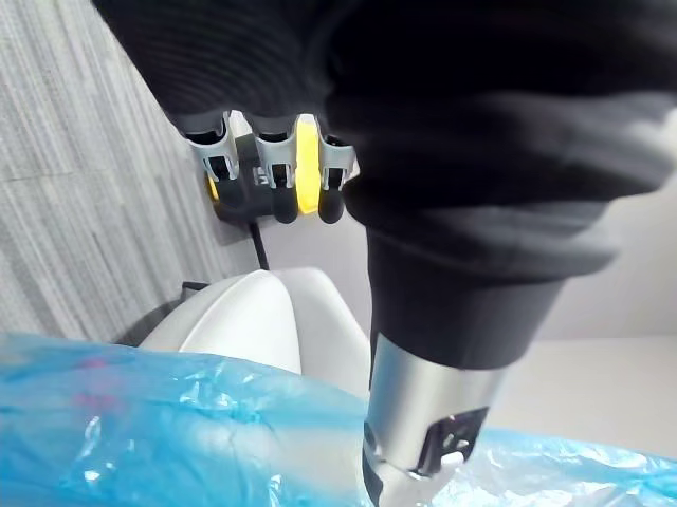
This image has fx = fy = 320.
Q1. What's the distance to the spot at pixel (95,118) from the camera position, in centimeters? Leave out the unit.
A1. 79.5

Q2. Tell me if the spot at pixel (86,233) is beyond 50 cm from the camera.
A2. Yes.

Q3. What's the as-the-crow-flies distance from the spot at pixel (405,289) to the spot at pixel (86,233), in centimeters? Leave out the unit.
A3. 92.8

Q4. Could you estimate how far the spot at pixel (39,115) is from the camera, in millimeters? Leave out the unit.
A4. 665

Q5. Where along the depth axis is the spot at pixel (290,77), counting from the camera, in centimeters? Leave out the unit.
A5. 6.5

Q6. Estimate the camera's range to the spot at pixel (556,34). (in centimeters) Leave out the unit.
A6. 3.9

